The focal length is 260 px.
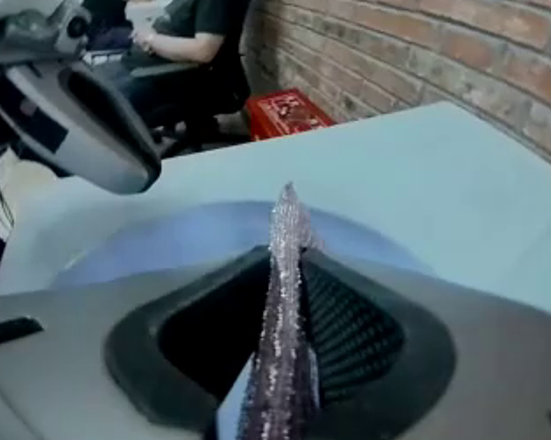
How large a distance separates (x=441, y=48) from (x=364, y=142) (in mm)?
261

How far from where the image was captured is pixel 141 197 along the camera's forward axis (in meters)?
0.228

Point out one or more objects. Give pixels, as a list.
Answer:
- thin glittery scrubber (278, 354)

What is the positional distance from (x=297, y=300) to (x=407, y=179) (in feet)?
0.651

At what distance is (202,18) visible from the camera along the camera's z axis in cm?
70.5

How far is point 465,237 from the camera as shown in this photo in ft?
0.680

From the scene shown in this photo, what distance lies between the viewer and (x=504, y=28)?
0.230 meters

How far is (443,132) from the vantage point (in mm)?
310

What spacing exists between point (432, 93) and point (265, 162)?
1.174 ft

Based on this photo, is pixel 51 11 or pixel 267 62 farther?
pixel 267 62

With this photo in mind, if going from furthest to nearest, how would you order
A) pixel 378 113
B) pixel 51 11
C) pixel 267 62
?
1. pixel 267 62
2. pixel 378 113
3. pixel 51 11

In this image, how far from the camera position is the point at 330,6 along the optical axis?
0.521 meters

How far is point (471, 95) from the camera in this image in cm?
33.1

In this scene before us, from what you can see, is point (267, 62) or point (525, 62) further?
point (267, 62)

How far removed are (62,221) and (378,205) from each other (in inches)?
10.82

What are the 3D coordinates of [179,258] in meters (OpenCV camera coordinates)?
(-0.063, 0.027, 0.180)

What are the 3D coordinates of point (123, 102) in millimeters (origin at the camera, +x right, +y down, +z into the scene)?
(-115, -79, 169)

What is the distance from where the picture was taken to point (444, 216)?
22.3cm
